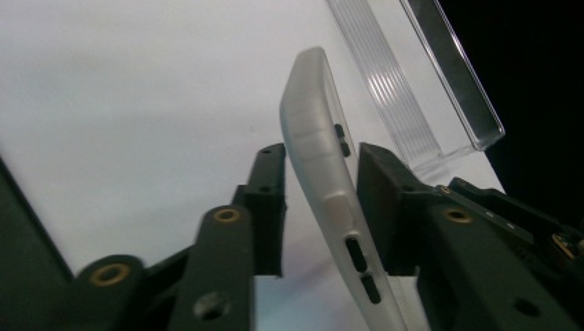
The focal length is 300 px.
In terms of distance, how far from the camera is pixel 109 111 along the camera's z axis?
0.17 meters

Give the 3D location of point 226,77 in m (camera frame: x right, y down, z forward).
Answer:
(-0.049, -0.065, 0.223)

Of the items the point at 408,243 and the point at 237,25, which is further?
the point at 237,25

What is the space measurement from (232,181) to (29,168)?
0.10 metres

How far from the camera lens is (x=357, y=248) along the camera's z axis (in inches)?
3.45

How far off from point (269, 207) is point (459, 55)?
14.15 inches

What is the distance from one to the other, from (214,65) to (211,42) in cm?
2.1

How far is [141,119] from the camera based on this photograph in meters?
0.17

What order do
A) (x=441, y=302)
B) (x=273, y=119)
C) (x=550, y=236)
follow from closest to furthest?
(x=441, y=302), (x=550, y=236), (x=273, y=119)

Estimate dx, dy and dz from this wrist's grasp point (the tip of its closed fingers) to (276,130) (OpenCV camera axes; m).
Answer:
(-0.022, -0.029, 0.121)

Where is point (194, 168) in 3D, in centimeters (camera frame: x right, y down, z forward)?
(-6.0, 0.2, 18.4)

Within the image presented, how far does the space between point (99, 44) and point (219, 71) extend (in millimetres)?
75

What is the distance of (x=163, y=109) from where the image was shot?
0.607 feet

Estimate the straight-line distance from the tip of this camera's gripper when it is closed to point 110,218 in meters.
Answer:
0.11

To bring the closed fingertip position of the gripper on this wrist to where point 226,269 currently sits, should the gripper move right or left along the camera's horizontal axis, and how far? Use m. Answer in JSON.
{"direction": "left", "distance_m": 0.022}

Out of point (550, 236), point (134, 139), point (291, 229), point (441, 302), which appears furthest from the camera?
point (291, 229)

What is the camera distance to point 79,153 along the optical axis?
0.494 ft

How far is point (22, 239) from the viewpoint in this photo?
0.394 ft

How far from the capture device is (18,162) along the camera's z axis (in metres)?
0.14

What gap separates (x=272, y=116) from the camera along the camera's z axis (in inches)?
9.26

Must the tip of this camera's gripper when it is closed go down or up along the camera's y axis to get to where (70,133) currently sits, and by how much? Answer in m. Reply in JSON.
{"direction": "up", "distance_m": 0.019}

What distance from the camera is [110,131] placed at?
16.3cm

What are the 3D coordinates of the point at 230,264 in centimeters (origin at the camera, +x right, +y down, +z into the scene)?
(-1.2, 1.9, 5.9)

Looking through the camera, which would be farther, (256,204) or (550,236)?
(550,236)

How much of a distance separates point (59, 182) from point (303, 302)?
0.15 m

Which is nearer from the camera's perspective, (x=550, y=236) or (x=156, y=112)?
(x=550, y=236)
